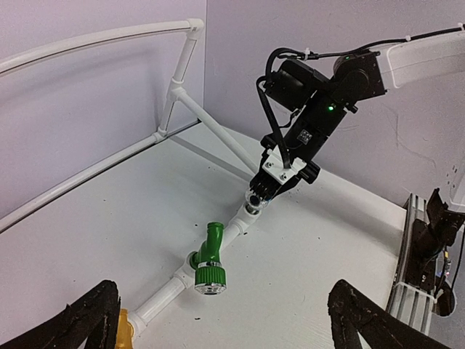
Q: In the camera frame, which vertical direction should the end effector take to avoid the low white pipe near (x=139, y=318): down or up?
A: up
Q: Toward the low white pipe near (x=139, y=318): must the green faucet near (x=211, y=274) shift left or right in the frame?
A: left
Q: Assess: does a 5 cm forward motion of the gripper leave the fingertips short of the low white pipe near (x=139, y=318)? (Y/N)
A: Y
